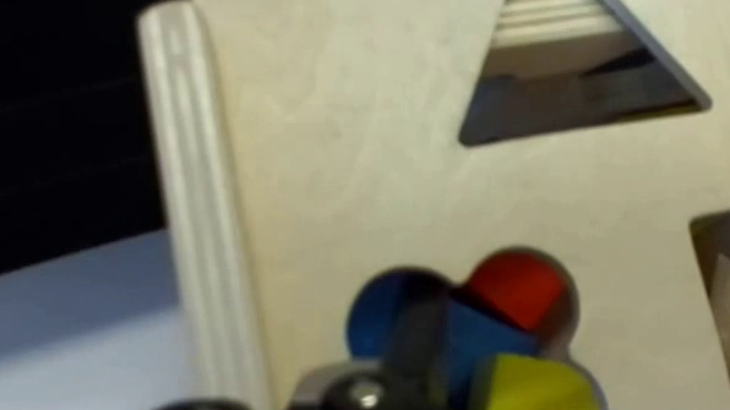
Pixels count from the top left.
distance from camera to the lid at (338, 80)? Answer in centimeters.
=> approx. 15.6 centimeters
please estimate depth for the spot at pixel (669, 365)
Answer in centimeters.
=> approx. 14.8 centimeters
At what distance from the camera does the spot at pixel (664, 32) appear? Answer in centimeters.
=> approx. 16.1 centimeters
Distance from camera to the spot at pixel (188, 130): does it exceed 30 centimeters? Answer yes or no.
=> no
